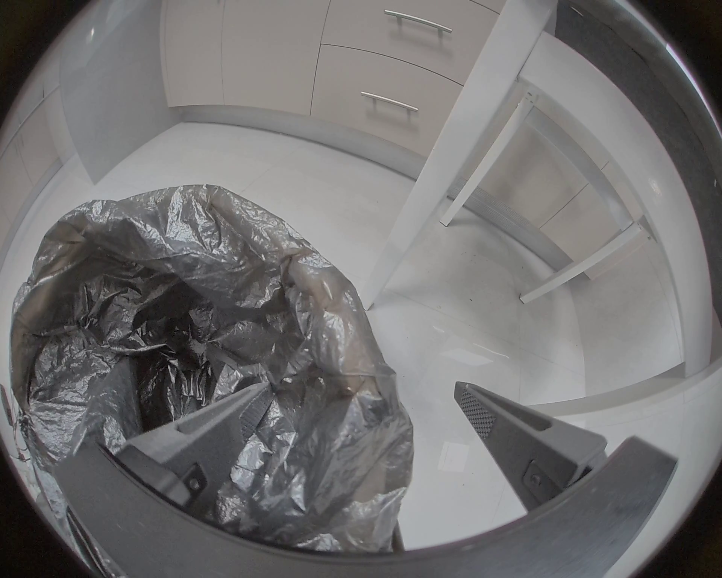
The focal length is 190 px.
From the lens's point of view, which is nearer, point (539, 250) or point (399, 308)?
point (399, 308)

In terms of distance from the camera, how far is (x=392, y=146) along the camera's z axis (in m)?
0.513

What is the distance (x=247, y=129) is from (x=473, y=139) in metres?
0.879

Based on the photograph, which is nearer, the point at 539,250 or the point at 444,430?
the point at 444,430

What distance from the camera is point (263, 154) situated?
1.642ft

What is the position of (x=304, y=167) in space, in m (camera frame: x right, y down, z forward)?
(-0.165, -0.356, 0.503)

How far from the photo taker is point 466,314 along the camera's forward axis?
1.334 feet

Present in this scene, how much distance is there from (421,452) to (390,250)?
0.324 metres

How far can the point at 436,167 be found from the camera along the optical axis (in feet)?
0.413

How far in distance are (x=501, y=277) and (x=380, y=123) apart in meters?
0.563

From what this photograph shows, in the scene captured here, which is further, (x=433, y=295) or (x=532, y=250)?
(x=532, y=250)

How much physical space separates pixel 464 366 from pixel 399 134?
60.9cm

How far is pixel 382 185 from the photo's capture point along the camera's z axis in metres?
0.547

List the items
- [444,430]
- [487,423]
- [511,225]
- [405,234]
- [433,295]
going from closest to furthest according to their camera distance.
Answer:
[487,423], [405,234], [444,430], [433,295], [511,225]

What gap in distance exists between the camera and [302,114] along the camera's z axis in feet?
1.604

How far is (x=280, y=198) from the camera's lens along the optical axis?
42.5cm

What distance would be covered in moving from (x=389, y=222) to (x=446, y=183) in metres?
0.355

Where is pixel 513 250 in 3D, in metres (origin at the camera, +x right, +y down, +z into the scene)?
(0.551, -0.141, 0.589)

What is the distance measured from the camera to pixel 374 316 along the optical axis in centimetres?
35.2

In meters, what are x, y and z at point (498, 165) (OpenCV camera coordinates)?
(0.388, -0.349, 0.419)

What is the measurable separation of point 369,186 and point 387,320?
0.396 m

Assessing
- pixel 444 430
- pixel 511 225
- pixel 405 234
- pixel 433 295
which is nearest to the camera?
pixel 405 234

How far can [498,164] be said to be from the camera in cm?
41.7
